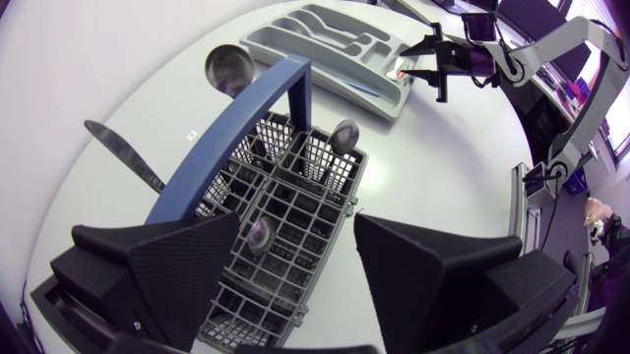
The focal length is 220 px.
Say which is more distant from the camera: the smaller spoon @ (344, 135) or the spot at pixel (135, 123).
the spot at pixel (135, 123)
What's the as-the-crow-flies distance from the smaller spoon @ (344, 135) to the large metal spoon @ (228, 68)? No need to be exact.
around 12 cm
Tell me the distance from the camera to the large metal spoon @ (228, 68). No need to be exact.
around 17 cm
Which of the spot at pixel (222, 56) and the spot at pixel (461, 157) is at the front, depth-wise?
the spot at pixel (222, 56)
